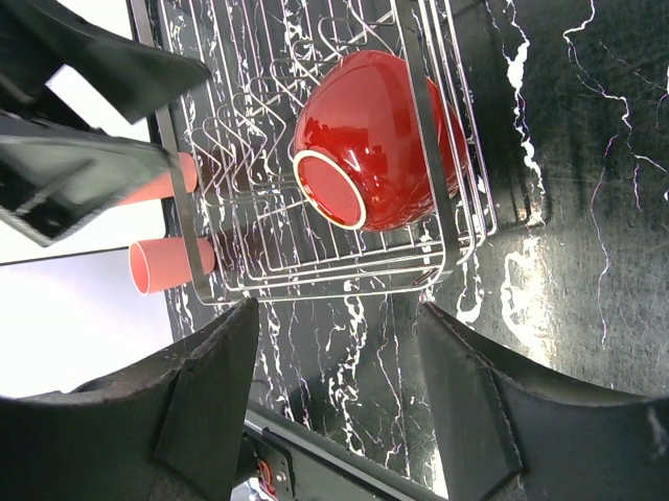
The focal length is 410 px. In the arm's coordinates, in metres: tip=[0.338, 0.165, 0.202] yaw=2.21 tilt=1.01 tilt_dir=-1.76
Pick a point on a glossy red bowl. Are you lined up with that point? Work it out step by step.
Glossy red bowl: pixel (359, 164)
Spot straight below the gripper: (540, 245)
Offset right in the picture: about -0.050 m
Offset up in the picture: about 0.053 m
Picture right, in the arm's axes = (cos(yaw), sin(yaw)) = (cos(2.21), sin(2.21)) = (-0.597, 0.803)
Picture up, in the arm's axes = (-sin(yaw), cos(yaw)) = (-0.803, -0.597)
Move = offset right * picture right + offset up * picture up = -0.050 * (-0.597, 0.803) + 0.053 * (-0.803, -0.597) = (-0.013, -0.072) m
Goal = tip + move = (0.338, 0.165) + (-0.013, -0.072) = (0.325, 0.093) m
Length of the move = sqrt((-0.013)^2 + (-0.072)^2) = 0.073 m
Lined up (within 0.02 m)? 0.073 >= 0.02, so no
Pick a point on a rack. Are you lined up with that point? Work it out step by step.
Rack: pixel (268, 51)
Spot straight below the gripper: (540, 245)
Offset right in the picture: about -0.299 m
Offset up in the picture: about 0.183 m
Picture right, in the arm's axes = (cos(yaw), sin(yaw)) = (cos(2.21), sin(2.21)) = (-0.597, 0.803)
Picture up, in the arm's axes = (-sin(yaw), cos(yaw)) = (-0.803, -0.597)
Move = offset right * picture right + offset up * picture up = -0.299 * (-0.597, 0.803) + 0.183 * (-0.803, -0.597) = (0.032, -0.349) m
Goal = tip + move = (0.338, 0.165) + (0.032, -0.349) = (0.370, -0.184) m
Length of the move = sqrt(0.032^2 + (-0.349)^2) = 0.350 m
Lined up (within 0.02 m)? 0.350 >= 0.02, so no
